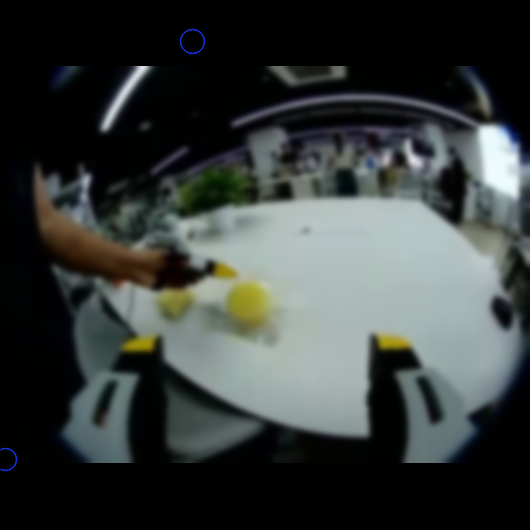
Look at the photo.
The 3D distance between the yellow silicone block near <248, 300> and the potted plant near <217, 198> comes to 62.1 cm.
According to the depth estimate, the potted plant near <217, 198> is 76.3 cm from the camera.
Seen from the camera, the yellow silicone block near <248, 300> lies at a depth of 30.2 cm.
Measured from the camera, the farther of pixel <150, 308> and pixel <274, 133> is pixel <274, 133>.
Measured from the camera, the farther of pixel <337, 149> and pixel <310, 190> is pixel <310, 190>.
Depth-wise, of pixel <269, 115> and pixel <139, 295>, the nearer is pixel <139, 295>.
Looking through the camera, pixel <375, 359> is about 7.1 cm away.
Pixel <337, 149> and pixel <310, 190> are 92.5 cm apart.
